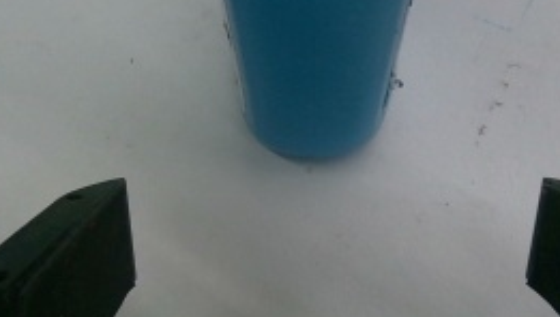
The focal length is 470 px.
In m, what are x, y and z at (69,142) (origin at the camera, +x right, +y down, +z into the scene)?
(-0.069, -0.005, 0.155)

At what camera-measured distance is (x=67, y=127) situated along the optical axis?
157 millimetres

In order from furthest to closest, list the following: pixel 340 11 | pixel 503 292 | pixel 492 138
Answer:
pixel 492 138
pixel 503 292
pixel 340 11

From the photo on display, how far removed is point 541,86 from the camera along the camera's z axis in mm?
155

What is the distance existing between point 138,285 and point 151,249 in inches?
0.43

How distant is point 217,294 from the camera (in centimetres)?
12.9

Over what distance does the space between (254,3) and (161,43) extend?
0.295ft

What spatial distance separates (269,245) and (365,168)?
38mm

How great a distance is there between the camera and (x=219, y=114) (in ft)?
0.514

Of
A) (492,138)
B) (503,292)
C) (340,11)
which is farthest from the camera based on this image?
(492,138)

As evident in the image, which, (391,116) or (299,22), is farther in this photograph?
(391,116)

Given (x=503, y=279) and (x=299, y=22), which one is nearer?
(x=299, y=22)

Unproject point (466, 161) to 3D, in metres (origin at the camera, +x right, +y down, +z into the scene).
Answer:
(0.058, 0.001, 0.143)

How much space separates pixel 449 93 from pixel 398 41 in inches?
2.16

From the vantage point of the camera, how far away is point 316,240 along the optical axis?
0.134m

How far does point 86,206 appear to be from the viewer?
0.271 ft

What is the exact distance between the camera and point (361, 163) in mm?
145

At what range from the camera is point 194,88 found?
0.162 meters

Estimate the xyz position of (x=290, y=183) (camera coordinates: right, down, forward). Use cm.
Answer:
(0.3, 0.8, 14.3)

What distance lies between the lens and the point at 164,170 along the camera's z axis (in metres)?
0.148

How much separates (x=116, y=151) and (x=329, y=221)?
72 millimetres

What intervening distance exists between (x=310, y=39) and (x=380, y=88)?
31mm

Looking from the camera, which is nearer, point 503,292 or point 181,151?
point 503,292
